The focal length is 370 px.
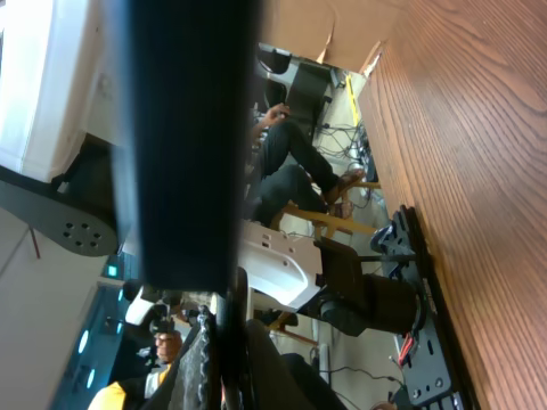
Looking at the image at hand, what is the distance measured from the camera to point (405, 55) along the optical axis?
26.16 inches

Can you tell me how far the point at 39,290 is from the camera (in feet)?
11.76

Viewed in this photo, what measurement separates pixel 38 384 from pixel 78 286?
96.4 centimetres

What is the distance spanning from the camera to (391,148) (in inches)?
24.99

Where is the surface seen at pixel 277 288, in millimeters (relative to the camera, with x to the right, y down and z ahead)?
(3, 86, 381)

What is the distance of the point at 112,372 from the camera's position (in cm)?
370.2

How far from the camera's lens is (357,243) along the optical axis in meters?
2.44

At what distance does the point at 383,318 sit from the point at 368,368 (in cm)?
186.3

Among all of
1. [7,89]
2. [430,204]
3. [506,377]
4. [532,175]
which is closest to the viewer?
[7,89]

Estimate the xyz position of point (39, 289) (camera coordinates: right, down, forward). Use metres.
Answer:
(-2.411, 0.877, 3.590)

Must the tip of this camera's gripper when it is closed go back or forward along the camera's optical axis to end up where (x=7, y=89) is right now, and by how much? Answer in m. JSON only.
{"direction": "forward", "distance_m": 0.137}

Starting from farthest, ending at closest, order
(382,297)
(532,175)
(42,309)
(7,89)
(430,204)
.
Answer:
(42,309) > (430,204) > (382,297) > (532,175) > (7,89)

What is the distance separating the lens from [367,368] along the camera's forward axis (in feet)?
6.82

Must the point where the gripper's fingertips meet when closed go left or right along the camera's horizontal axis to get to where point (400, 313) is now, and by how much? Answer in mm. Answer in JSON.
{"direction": "right", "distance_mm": 149}

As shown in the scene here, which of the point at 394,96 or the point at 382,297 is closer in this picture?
the point at 382,297

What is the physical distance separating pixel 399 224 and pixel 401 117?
7.90 inches

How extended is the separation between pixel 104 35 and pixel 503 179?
38.9 centimetres

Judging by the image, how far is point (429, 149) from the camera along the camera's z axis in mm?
531

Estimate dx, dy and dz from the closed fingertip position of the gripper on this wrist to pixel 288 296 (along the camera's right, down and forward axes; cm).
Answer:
(2.4, 6.0, 29.0)

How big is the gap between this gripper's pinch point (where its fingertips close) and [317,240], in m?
0.32

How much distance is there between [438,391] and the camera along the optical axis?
15.00 inches

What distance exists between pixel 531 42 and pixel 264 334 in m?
0.46

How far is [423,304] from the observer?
0.43 m

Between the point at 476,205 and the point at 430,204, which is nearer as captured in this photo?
the point at 476,205

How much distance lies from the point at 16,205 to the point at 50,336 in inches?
156.69

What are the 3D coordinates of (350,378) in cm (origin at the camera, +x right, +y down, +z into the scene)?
(44.8, 102.7, 222.6)
